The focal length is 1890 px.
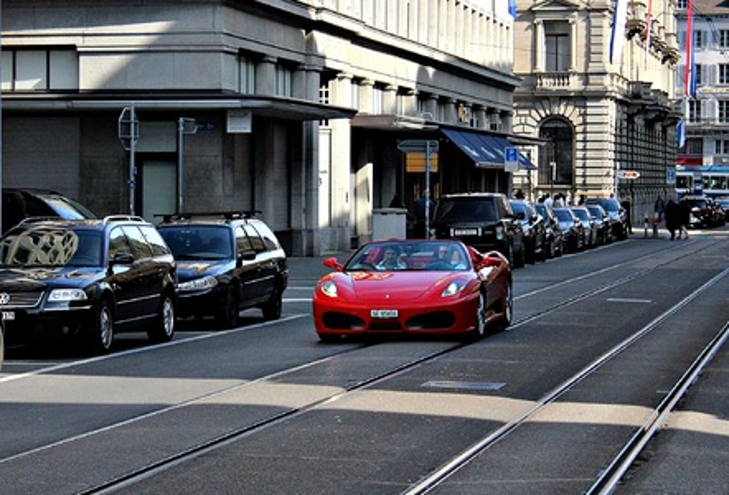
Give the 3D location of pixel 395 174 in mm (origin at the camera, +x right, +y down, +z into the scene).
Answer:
(1054, -2534, 65206)

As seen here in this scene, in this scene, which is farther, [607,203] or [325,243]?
[607,203]

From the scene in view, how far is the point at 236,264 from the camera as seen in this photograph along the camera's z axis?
87.4 ft

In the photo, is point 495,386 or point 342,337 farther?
point 342,337

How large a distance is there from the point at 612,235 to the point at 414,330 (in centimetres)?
5548

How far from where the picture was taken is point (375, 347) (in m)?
22.1

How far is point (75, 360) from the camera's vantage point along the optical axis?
69.3ft

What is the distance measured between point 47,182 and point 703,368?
28.4 metres

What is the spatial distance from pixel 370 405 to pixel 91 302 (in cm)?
634

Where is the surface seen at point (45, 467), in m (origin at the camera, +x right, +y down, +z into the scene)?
(-2.06, 1.42, 12.14)

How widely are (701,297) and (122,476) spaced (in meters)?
24.4

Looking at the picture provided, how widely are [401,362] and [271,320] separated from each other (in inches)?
330

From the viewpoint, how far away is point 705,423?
15096mm

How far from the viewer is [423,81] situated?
65973mm

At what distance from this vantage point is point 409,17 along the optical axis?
64.6m

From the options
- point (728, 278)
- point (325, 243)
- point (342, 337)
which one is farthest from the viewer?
point (325, 243)

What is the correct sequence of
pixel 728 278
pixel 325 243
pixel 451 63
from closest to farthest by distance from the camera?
pixel 728 278 → pixel 325 243 → pixel 451 63

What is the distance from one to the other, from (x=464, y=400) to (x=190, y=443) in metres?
3.63

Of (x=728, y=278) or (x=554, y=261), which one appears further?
(x=554, y=261)

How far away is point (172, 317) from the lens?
79.9 ft

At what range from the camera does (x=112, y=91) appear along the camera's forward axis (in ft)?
146

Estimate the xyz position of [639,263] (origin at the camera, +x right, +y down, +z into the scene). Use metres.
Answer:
(7.78, 0.44, 53.48)

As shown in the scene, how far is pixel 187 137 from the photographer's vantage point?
44.8 m
